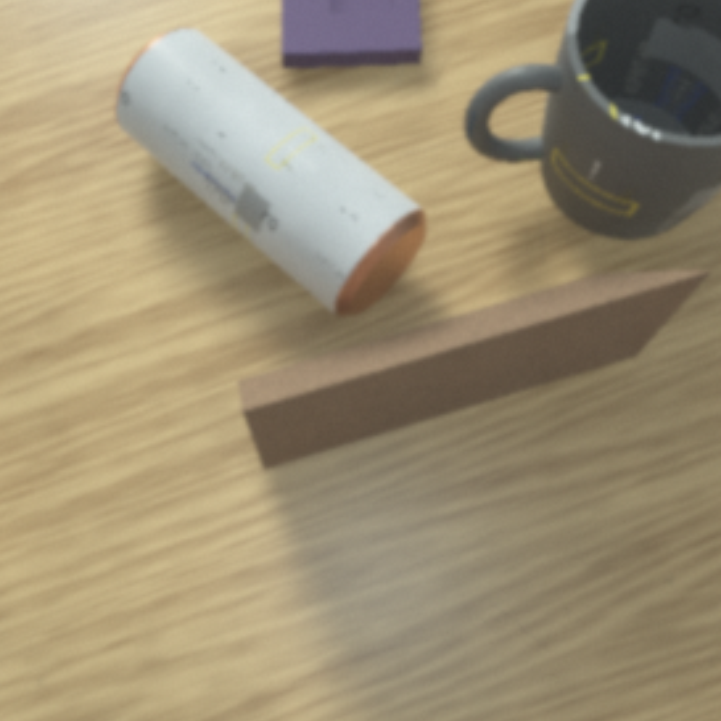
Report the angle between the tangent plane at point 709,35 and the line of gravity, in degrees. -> 3
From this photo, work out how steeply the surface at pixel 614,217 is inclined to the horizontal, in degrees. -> 82
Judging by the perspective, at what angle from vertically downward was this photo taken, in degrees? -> 18
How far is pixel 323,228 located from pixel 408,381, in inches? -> 3
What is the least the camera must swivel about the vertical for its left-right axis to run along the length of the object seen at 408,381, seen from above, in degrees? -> 18
